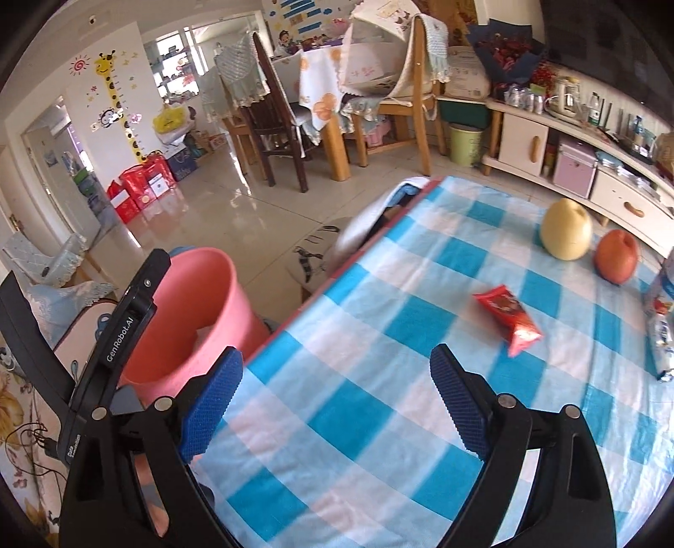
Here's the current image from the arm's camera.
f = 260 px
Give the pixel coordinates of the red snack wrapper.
x=510, y=316
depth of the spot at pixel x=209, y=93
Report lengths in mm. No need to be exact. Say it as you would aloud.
one thousand two hundred thirty-nine millimetres
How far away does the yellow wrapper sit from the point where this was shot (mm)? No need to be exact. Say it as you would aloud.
no yellow wrapper in view
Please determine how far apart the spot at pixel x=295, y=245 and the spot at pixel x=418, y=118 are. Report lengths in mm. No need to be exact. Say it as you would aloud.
eight hundred seventy-nine millimetres
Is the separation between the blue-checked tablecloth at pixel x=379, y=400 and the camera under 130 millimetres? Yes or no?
no
